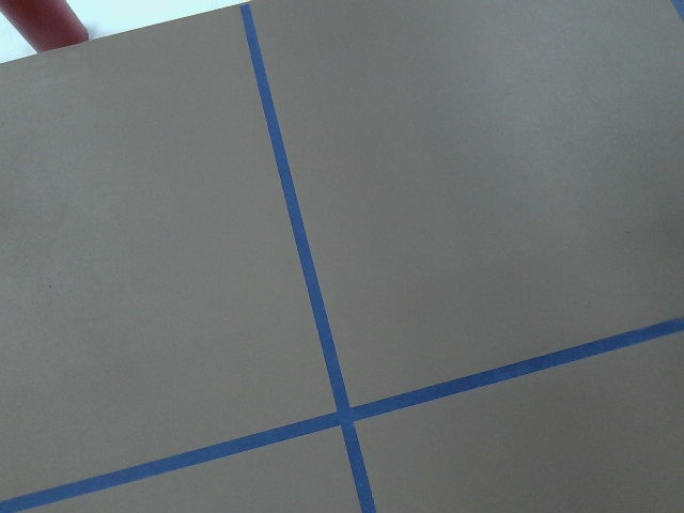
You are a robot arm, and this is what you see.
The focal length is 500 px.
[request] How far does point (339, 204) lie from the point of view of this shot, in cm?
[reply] 42.0 centimeters.
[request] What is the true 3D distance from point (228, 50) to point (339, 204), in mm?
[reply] 192 millimeters.
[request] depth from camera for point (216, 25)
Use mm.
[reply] 480 millimeters.
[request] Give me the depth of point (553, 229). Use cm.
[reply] 40.5 centimeters.
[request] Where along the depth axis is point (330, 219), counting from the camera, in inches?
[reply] 16.4 inches.
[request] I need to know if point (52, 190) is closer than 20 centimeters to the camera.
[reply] No.
